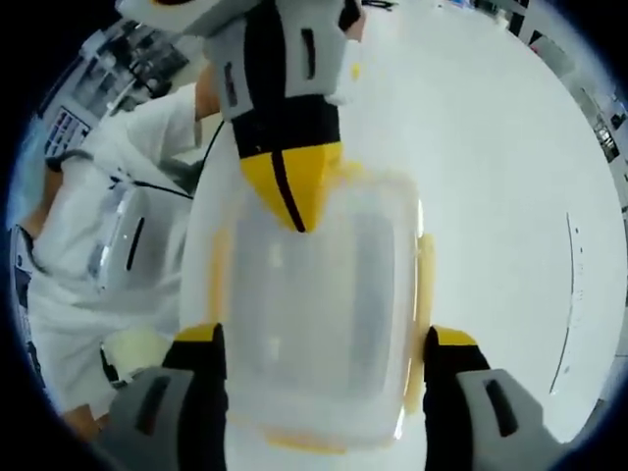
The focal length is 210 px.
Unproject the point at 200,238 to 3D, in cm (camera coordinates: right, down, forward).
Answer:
(-14.8, 0.0, 21.4)

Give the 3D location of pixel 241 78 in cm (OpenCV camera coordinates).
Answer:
(-3.8, -7.4, 6.8)

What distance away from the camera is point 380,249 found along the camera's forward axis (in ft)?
0.588

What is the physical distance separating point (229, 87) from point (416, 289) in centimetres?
19.8

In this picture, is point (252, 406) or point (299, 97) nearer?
point (299, 97)

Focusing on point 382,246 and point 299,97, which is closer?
point 299,97

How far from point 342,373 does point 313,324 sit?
0.056 m

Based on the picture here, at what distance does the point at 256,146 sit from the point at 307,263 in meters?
0.122

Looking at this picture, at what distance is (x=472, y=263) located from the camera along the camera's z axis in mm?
161

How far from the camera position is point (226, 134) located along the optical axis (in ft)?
0.803

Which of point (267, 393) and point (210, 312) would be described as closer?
point (267, 393)

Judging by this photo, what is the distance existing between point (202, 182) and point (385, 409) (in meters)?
0.341

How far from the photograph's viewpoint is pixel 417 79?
0.711 feet

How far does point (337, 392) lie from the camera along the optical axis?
156mm

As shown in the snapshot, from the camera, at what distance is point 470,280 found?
15.8 cm

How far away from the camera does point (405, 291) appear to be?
0.550ft

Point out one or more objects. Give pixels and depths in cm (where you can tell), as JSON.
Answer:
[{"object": "table", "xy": [510, 147]}, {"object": "side latches", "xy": [424, 265], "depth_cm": 16.9}, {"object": "box", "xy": [324, 285], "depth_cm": 18.1}]

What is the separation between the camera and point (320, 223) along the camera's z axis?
7.60 inches
